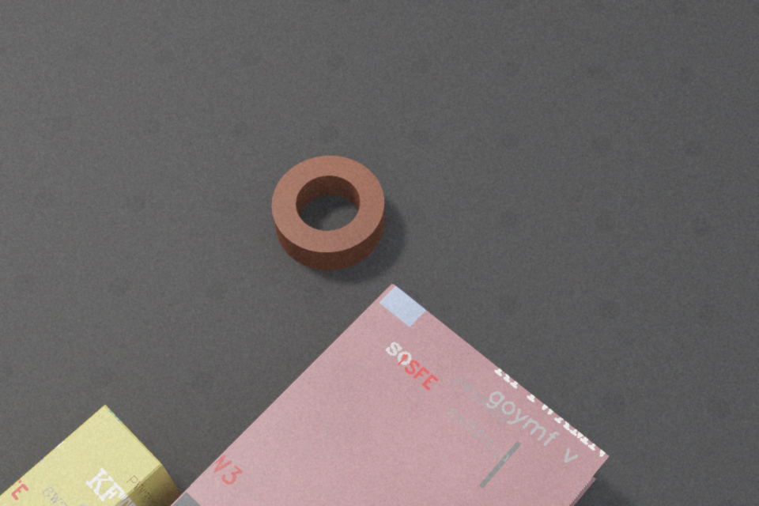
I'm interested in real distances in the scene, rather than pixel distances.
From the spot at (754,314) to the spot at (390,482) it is 20.2 centimetres.
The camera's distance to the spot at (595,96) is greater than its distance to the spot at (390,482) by 13.5 centimetres.
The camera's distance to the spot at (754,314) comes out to 50.9 centimetres.
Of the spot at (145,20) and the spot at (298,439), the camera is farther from the spot at (145,20).
